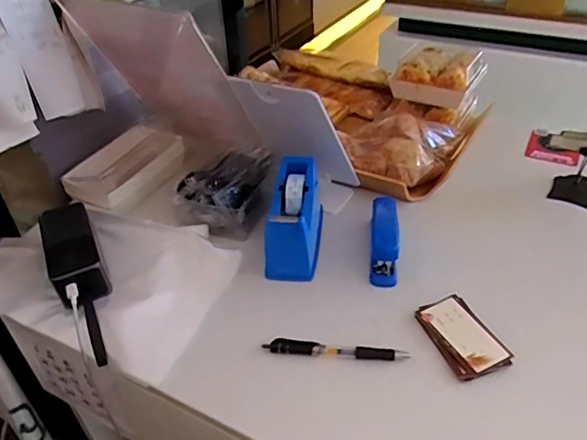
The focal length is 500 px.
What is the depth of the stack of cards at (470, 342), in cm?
50.4
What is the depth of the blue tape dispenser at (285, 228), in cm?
61.3
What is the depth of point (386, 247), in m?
0.580
